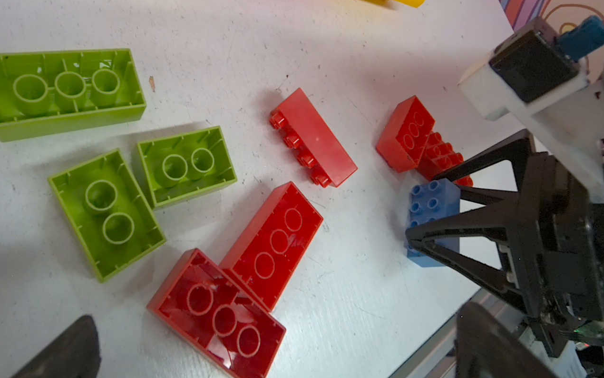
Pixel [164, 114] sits 18 centimeters from the camera.
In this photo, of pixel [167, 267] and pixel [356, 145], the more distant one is pixel [356, 145].
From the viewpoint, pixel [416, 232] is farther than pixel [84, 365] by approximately 18 centimeters.
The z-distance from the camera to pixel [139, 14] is 18 centimeters.
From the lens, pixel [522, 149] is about 27 centimeters away.
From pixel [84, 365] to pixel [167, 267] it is 9 centimeters.
